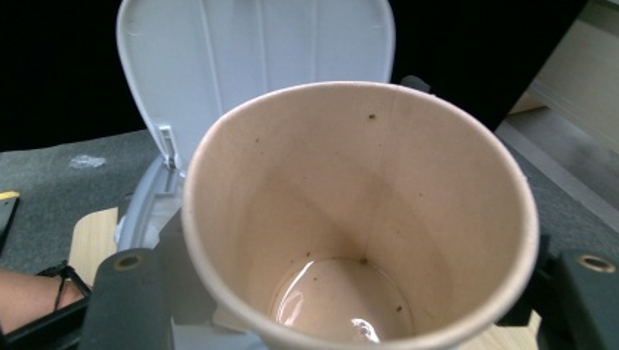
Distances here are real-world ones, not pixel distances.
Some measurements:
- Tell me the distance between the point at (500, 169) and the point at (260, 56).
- 16.8 centimetres
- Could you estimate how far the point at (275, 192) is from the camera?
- 12.6 centimetres
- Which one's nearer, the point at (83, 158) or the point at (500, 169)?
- the point at (500, 169)
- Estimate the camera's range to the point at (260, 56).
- 20.7 centimetres
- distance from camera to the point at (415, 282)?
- 13.9 centimetres
